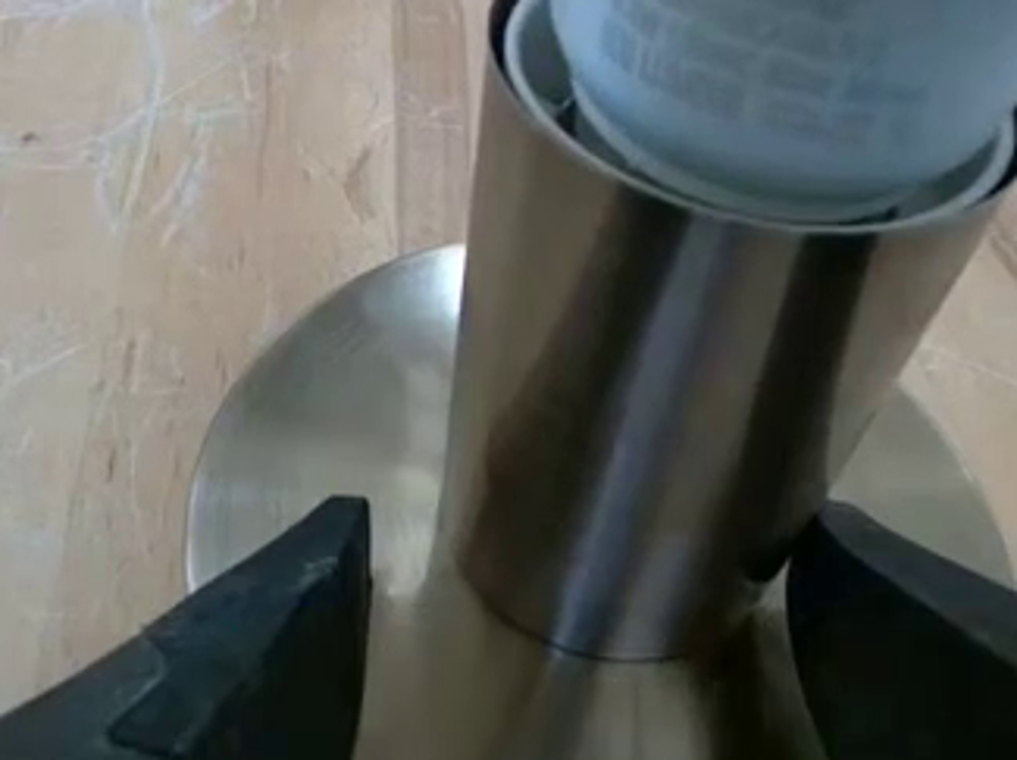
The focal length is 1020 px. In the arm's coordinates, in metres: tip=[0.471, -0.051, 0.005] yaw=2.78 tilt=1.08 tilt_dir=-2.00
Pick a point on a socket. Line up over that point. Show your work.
Socket: at (693, 426)
Going straight down, the gripper lands at: (577, 570)
Error right in the picture ≈ 0.002 m
Error up in the picture ≈ -0.008 m (as if seen from straight overhead; perspective puts the point's pixel above the landing spot)
Picture right, in the arm's axes = (cos(yaw), sin(yaw)) = (cos(2.78), sin(2.78)) = (-0.935, 0.354)
Picture up, in the arm's axes = (-sin(yaw), cos(yaw)) = (-0.354, -0.935)
Move = error right × picture right + error up × picture up = 0.002 × (-0.935, 0.354) + (-0.008) × (-0.354, -0.935) = (0.001, 0.008) m
New position = tip + move = (0.471, -0.051) + (0.001, 0.008) = (0.472, -0.043) m
Distance to move = √(0.001² + 0.008²) = 0.008 m
Lined up to begin with (within 0.02 m)? 0.008 < 0.02, so yes
